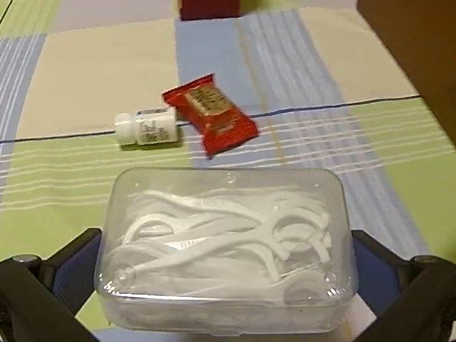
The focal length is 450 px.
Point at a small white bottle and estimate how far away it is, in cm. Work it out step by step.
Location: (151, 125)
Edges: (115, 130), (176, 123)
Size in the image = sqrt((176 - 115)^2 + (130 - 123)^2) = 61 px
Real size ≈ 4.7 cm
Depth = focal length * real size / size in the image = 450 * 4.7 / 61 = 34.7 cm
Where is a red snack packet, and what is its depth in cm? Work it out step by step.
Location: (204, 106)
Edges: (186, 83), (235, 145)
Size in the image = sqrt((235 - 186)^2 + (145 - 83)^2) = 79 px
Real size ≈ 6.5 cm
Depth = focal length * real size / size in the image = 450 * 6.5 / 79 = 37.0 cm
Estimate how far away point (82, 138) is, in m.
0.35
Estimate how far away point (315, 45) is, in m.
0.46
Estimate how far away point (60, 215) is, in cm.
29.5
